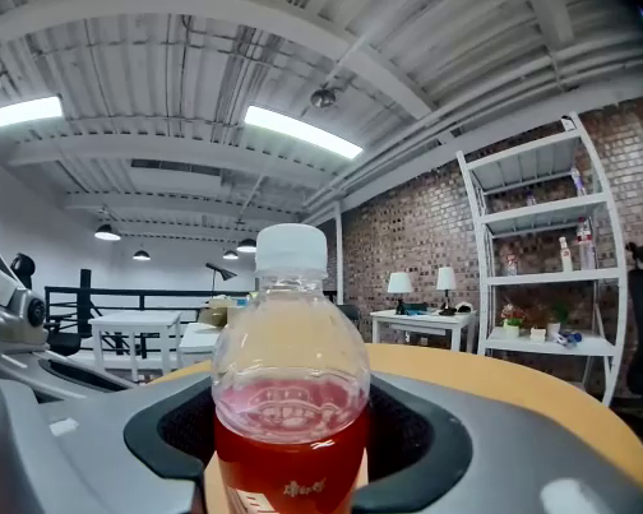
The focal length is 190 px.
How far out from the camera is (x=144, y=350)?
1.577 meters

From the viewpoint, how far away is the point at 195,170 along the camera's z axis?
8.125 ft

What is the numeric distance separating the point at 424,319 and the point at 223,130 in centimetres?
295.9

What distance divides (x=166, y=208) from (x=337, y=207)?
134.77 inches

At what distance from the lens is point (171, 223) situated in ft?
14.016

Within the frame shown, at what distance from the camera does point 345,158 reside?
2.911 meters

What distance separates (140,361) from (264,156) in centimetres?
324.9

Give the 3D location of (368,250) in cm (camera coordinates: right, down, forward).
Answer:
(70.2, -10.1, 290.7)

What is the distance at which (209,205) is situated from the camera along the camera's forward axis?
3725 mm

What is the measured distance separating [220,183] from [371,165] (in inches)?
86.55

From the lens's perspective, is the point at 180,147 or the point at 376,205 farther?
the point at 376,205

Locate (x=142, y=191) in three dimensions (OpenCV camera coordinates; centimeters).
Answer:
(-348.2, -142.3, 279.0)

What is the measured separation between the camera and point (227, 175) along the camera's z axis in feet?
9.616

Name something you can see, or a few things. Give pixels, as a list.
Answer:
- bottle (292,440)

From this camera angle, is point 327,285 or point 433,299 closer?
point 433,299

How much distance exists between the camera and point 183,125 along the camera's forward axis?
1.782m

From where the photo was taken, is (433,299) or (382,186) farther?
(382,186)

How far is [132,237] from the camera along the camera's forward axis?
3.702 m
